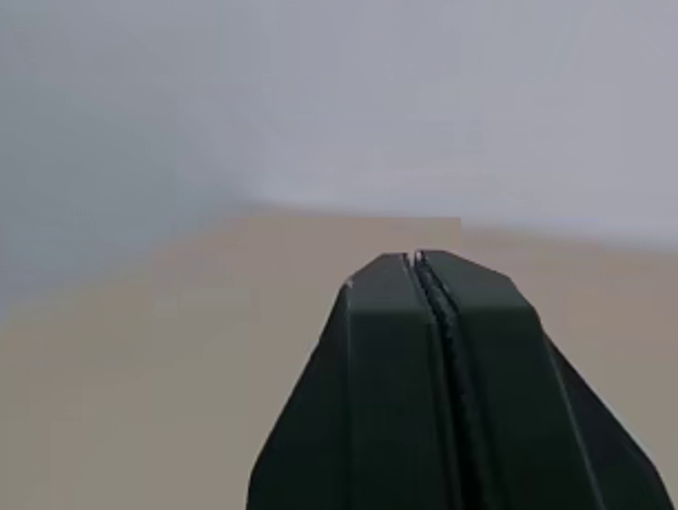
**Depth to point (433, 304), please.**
0.080 m

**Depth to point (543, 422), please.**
0.068 m

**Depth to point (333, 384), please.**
0.073 m

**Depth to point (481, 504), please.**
0.064 m

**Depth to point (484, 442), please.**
0.067 m

